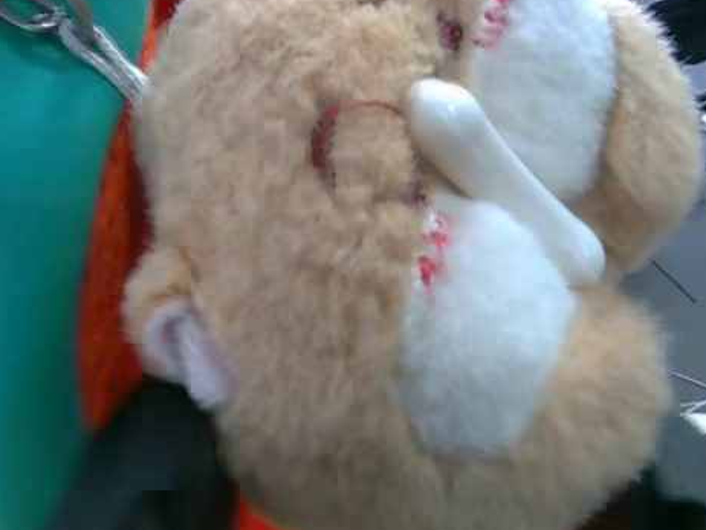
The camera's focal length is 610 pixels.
Prompt: From the tan plush animal toy at (x=416, y=254), how far is the surface at (x=417, y=71)? Report lengths in mm.
Response: 23

Prompt: Let me know the depth of the tan plush animal toy at (x=416, y=254). Report lengths in mm.
Response: 63

Prompt: Roughly how far is the surface at (x=298, y=202) from the surface at (x=335, y=326) in the actual scene? Report lengths in mm.
Response: 14

